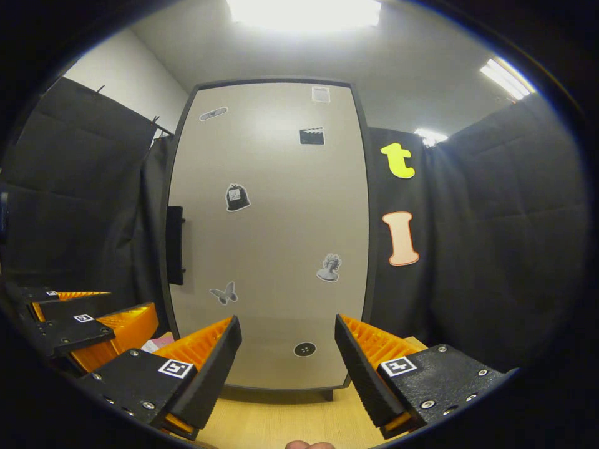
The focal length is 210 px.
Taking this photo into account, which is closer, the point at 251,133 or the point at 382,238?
the point at 251,133

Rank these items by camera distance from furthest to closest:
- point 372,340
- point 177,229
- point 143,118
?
point 143,118, point 177,229, point 372,340

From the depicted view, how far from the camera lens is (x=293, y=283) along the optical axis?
0.319m

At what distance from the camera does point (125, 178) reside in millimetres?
808

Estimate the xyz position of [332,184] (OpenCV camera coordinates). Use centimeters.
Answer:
(5.6, -7.7, 32.9)

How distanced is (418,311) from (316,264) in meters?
0.876

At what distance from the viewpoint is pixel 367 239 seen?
12.75 inches

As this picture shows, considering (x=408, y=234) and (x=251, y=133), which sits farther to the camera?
(x=408, y=234)

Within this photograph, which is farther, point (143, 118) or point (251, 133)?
point (143, 118)

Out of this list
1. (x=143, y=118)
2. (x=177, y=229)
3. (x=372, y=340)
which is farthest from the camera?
(x=143, y=118)

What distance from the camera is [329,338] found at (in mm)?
316

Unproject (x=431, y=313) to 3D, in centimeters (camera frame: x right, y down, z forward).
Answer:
(67.2, 49.3, 73.9)

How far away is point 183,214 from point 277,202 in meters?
0.176

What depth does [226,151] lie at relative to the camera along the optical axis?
32.9 centimetres

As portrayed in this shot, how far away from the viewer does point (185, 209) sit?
12.56 inches

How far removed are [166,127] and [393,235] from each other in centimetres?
191.4

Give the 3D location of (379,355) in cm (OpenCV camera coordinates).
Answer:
(4.5, 8.0, 8.0)

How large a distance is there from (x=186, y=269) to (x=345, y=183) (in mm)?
332

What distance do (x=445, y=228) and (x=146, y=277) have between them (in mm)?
1566

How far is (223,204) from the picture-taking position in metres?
0.323

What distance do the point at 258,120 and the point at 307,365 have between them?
568 mm

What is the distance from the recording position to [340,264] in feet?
1.056

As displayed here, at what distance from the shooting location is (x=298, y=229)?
1.063 feet
